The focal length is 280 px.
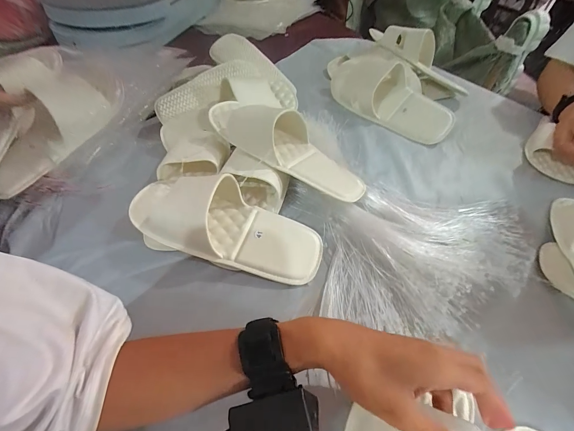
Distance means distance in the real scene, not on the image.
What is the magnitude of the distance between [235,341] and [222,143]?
13.45 inches

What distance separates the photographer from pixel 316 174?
0.417 meters

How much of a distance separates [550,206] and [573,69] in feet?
1.414

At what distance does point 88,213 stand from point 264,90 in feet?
1.289

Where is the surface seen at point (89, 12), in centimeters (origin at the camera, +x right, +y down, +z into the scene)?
(-46.1, -47.4, 65.5)

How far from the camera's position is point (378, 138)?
54.8 cm

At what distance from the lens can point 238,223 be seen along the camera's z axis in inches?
15.53

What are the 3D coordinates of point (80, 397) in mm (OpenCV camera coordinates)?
(-166, 147, 225)

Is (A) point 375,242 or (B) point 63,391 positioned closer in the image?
(B) point 63,391

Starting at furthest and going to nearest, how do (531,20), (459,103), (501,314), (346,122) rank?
(531,20), (459,103), (346,122), (501,314)

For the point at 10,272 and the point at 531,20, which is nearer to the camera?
the point at 10,272

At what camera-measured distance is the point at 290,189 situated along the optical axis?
0.459m

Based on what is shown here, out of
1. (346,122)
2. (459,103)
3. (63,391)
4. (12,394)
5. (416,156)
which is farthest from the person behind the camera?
(459,103)

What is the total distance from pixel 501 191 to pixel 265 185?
41.8 cm

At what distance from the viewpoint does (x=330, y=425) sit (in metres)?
0.269

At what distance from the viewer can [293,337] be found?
23.1cm

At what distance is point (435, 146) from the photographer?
21.13 inches

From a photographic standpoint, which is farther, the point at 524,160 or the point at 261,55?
the point at 261,55

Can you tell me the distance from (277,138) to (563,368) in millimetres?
465

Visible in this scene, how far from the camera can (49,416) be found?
8.34 inches

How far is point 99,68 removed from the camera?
1.661 feet

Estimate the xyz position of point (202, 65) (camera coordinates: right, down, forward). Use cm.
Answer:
(-19.0, -33.8, 63.0)

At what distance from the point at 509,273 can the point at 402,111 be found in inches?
14.30
